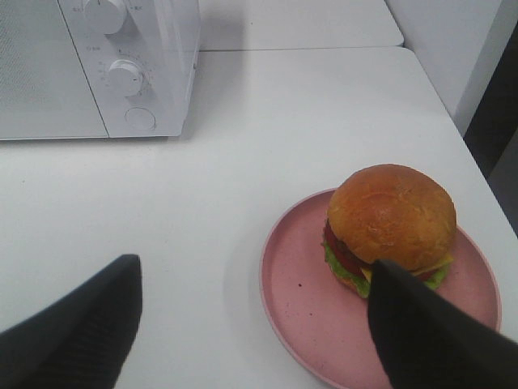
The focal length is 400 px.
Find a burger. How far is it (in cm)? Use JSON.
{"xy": [390, 223], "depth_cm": 32.2}
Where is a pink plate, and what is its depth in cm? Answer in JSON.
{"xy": [303, 296], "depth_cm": 37.2}
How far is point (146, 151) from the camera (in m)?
0.515
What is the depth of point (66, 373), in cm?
7.2
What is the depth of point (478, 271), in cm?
37.1
